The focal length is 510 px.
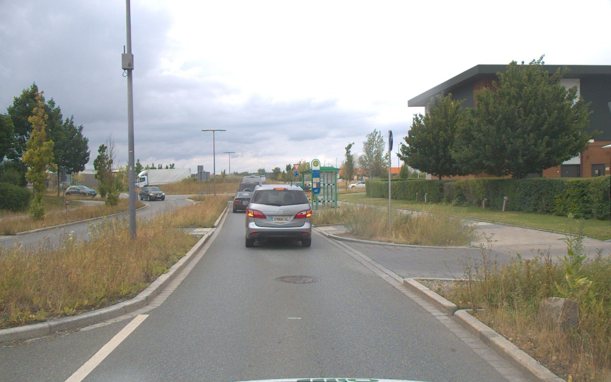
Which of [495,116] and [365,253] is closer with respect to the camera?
[365,253]

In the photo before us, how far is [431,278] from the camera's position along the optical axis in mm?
8188

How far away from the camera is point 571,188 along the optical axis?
1905 cm

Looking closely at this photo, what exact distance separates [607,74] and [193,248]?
37.5 m

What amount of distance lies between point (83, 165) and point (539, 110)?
4409 cm

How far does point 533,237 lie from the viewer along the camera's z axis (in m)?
13.3

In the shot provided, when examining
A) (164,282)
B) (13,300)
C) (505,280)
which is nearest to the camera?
(13,300)

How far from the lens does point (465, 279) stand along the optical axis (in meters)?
7.72

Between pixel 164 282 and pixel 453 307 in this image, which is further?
pixel 164 282

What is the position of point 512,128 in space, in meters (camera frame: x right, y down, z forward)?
(8.70, -2.44, 22.10)

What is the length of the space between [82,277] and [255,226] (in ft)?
21.4

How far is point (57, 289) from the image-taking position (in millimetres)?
6171

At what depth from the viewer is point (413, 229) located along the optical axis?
14.5 meters

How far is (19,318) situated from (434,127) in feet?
96.0

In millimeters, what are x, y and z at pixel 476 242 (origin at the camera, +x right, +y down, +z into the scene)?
(4170, 1301, 12885)

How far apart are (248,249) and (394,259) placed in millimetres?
3814

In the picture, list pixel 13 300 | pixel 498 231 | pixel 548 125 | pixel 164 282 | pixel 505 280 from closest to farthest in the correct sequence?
pixel 13 300 → pixel 505 280 → pixel 164 282 → pixel 498 231 → pixel 548 125

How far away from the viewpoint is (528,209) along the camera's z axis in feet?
70.8

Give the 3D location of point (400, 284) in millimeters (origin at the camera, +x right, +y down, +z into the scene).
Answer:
(1441, 1470, 8200)

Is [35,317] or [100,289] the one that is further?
[100,289]

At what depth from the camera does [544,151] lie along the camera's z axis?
838 inches

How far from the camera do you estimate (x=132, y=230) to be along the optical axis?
38.9ft

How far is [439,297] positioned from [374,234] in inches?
339
